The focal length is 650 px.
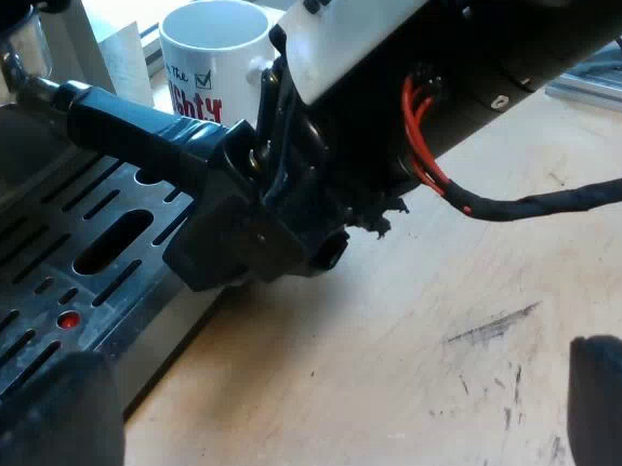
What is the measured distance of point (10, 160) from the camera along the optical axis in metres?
0.385

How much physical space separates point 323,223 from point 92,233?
0.580 ft

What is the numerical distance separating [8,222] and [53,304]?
7.4 centimetres

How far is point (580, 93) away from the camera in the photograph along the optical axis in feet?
1.887

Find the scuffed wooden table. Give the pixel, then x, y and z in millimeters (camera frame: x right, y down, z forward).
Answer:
(426, 329), at (70, 58, 393)

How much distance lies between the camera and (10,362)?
30.7 centimetres

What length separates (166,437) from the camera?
34.1 centimetres

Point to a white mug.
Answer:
[215, 48]

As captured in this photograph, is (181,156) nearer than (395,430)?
Yes

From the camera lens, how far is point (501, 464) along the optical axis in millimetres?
330

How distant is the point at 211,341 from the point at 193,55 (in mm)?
197

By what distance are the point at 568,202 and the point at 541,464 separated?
184 mm

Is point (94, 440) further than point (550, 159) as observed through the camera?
No

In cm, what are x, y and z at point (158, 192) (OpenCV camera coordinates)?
(-9.1, -2.4, 39.6)

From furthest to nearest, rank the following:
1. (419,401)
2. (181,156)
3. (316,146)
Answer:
(419,401) > (181,156) > (316,146)

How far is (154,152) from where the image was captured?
0.264m

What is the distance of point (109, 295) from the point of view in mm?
338

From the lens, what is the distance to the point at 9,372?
0.995 feet

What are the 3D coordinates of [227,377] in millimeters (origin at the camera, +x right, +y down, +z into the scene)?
(-47, 81, 368)
